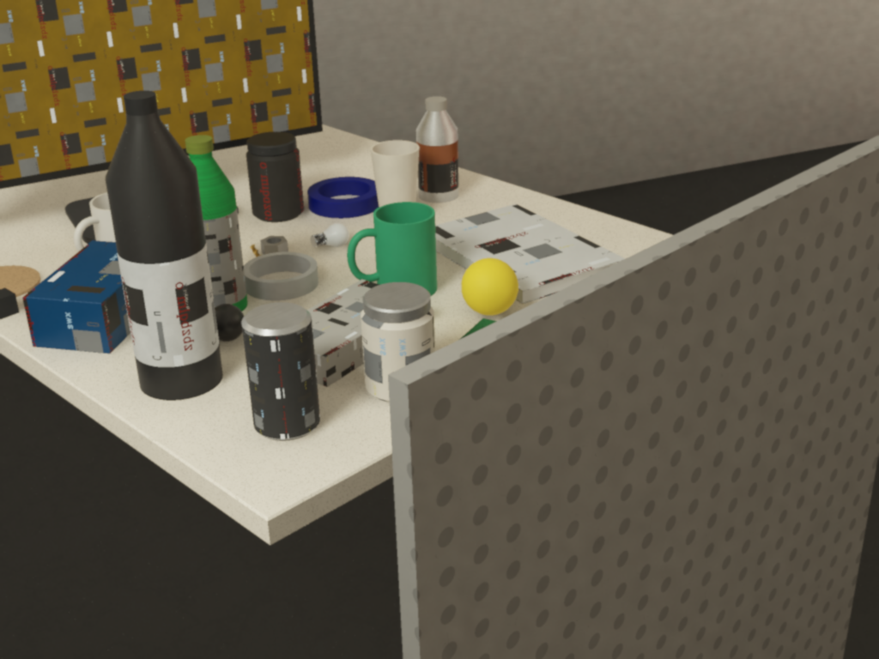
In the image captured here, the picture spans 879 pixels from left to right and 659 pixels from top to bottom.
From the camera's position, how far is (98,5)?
153.4 cm

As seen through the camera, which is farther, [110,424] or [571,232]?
[571,232]

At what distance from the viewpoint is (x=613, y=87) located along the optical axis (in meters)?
4.192

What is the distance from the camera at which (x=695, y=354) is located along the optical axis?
1.054 metres

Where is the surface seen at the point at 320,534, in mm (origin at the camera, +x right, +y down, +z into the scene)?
(-257, 443, 2536)

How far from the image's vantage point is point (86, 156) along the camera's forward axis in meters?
1.606

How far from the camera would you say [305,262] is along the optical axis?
4.835 feet

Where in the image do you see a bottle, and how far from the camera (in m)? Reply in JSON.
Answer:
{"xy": [437, 154], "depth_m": 1.659}

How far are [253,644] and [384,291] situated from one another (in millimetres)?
1266

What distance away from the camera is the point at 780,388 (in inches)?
47.34

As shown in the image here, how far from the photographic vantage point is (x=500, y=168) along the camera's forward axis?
4153 millimetres

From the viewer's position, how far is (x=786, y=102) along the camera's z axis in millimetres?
4522

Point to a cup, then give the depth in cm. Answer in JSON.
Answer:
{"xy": [395, 171], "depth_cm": 157.3}

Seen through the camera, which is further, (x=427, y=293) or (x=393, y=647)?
(x=393, y=647)

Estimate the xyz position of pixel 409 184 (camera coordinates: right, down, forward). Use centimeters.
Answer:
(-4.1, -19.8, 159.0)

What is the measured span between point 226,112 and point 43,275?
357mm

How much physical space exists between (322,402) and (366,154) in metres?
0.774

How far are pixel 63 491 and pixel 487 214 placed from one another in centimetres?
154.1

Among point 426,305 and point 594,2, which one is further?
point 594,2
